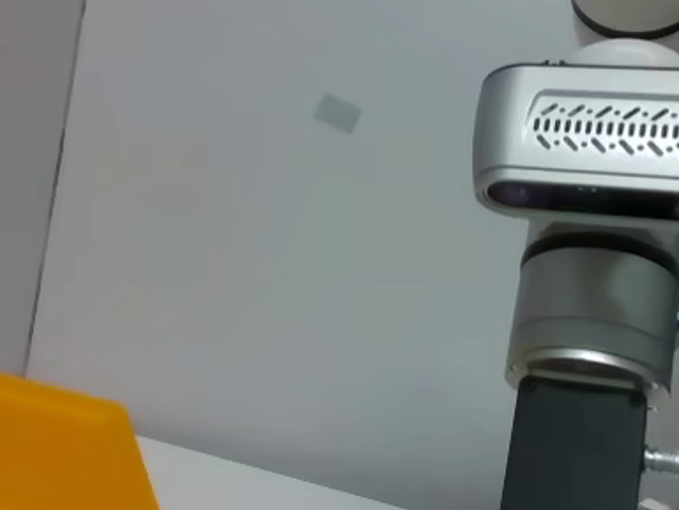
So how far away from us is the surface at x=257, y=115 in this picture? -> 78.3 centimetres
Tell me if the surface at x=545, y=39 is nearer to the camera than 38 centimetres. Return a boolean. -> false
How far apart are the surface at x=175, y=394 and the surface at x=303, y=406 in real space, point to point? -> 9.8 centimetres
If you stretched a string from the surface at x=423, y=89 straight to the surface at x=257, y=115, how long would it be? -> 12.1 centimetres
distance the surface at x=43, y=156 and the surface at x=545, y=39 -> 36.6 centimetres
